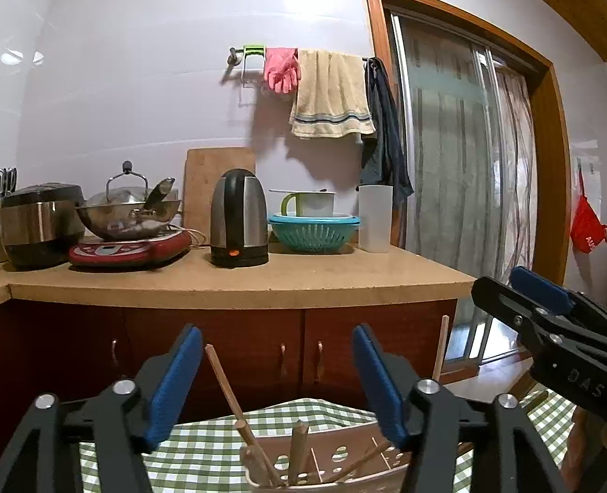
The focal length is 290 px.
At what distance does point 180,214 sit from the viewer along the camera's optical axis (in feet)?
3.31

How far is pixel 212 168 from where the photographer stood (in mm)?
986

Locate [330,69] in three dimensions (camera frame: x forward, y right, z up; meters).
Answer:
(0.938, 0.115, 0.658)

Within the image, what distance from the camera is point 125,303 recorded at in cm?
48.0

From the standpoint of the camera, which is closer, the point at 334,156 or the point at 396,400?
the point at 396,400

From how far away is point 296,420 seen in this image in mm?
440

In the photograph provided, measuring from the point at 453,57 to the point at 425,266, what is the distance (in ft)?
4.95

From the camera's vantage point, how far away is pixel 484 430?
64 mm

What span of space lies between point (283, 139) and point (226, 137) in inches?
8.39

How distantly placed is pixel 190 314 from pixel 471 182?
1628 mm

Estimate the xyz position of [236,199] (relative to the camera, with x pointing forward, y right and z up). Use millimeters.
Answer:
(640, -150, 107)

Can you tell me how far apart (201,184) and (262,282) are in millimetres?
582

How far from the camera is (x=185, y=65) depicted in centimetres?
93.6

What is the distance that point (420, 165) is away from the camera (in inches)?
56.01

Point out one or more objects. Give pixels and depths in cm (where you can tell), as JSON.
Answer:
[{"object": "wooden cutting board", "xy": [207, 179], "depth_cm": 98.3}, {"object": "red induction hob", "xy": [127, 251], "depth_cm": 59.4}, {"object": "thicker wooden handle", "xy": [296, 451]}, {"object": "green-checked tablecloth", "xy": [193, 475], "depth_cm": 27.8}]

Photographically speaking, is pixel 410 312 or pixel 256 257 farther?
pixel 256 257

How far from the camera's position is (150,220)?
686 millimetres

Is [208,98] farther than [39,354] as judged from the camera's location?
Yes
